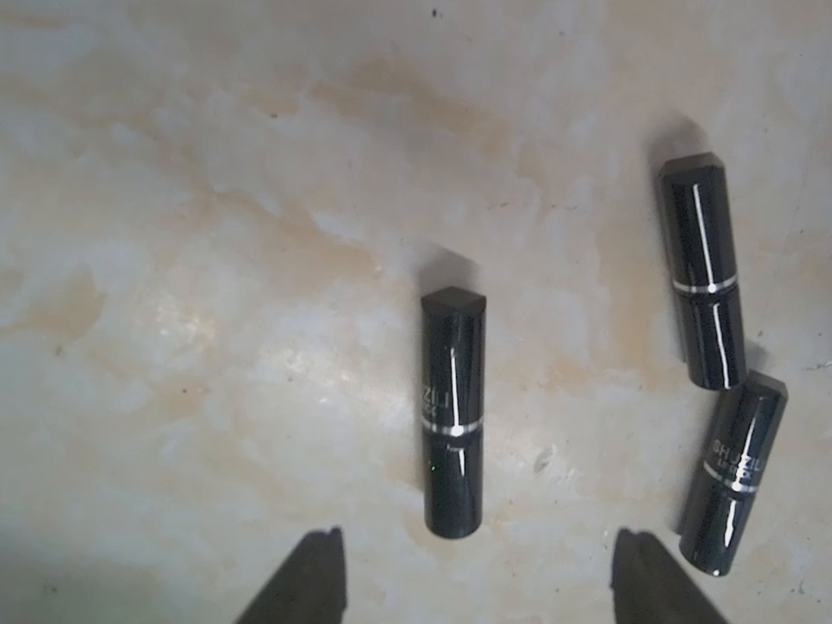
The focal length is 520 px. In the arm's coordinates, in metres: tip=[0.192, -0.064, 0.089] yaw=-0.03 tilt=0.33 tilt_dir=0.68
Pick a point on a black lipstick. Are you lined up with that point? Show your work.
Black lipstick: at (453, 307)
Where the gripper would land: (403, 354)
Error right in the picture ≈ 0.013 m
Error up in the picture ≈ 0.018 m
Picture right, in the arm's axes = (cos(yaw), sin(yaw)) = (cos(-0.03), sin(-0.03)) = (1.000, -0.030)
Picture up, in the arm's axes = (-sin(yaw), cos(yaw)) = (0.030, 1.000)
Move = error right × picture right + error up × picture up = 0.013 × (1.000, -0.030) + 0.018 × (0.030, 1.000) = (0.014, 0.018) m
Target = tip + move = (0.192, -0.064) + (0.014, 0.018) = (0.206, -0.046) m
Length of the move = √(0.014² + 0.018²) = 0.023 m
Lined up (within 0.02 m)? 0.023 ≥ 0.02, so no
